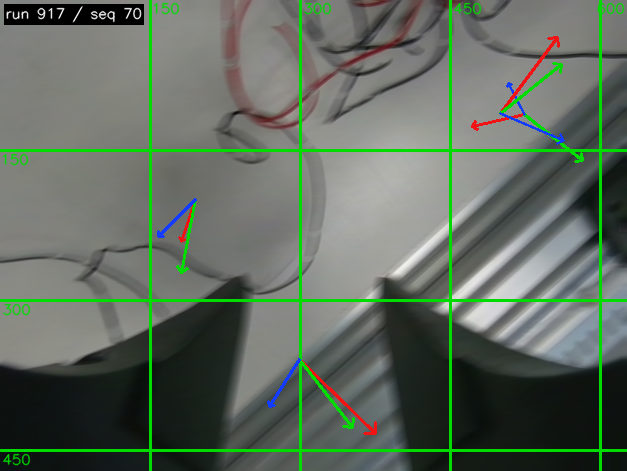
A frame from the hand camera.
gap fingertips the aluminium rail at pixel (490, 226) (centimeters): 13.8
